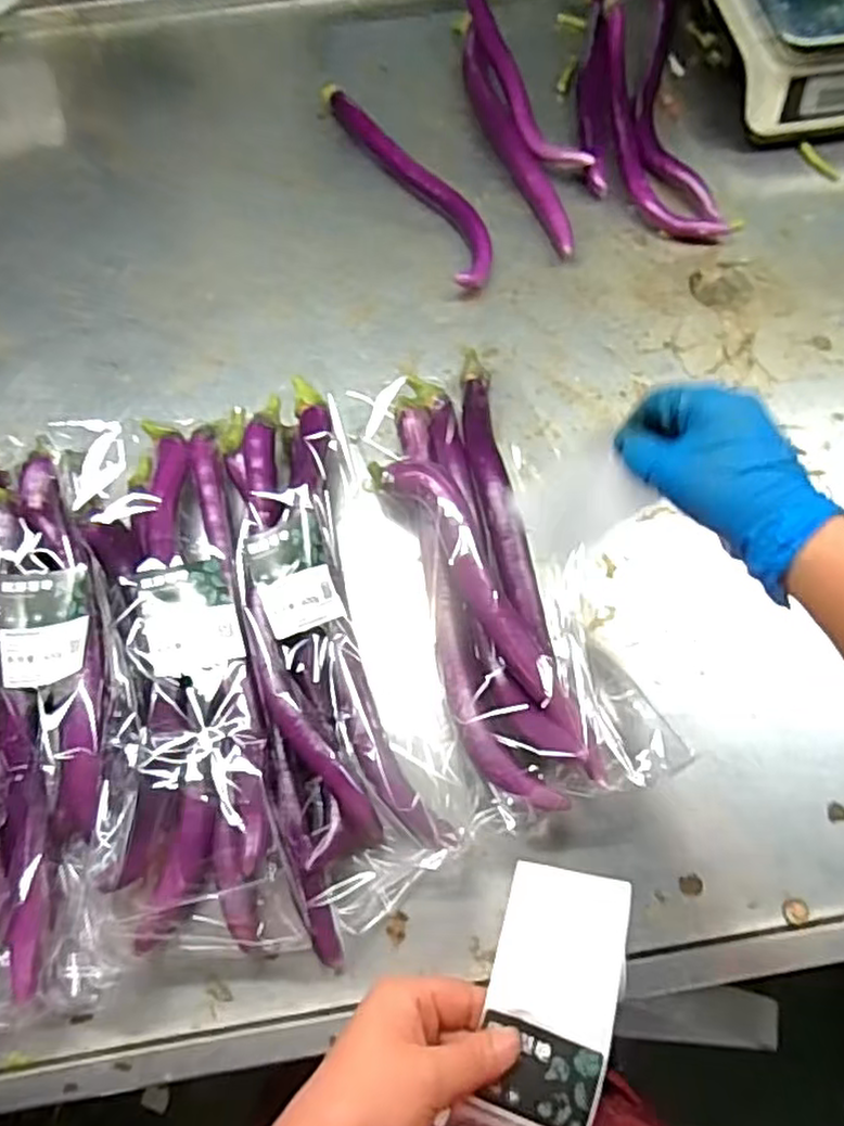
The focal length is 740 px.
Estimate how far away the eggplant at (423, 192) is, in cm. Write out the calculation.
Opposite edges: (329, 85), (481, 290)
Physical size ≈ 26.0 cm
Size in pixels = √((481 - 329)² + (290 - 85)²) = 255 px
Distance from the camera = focal length · physical size / size in pixels = 740 · 26.0 / 255 = 75.5 cm
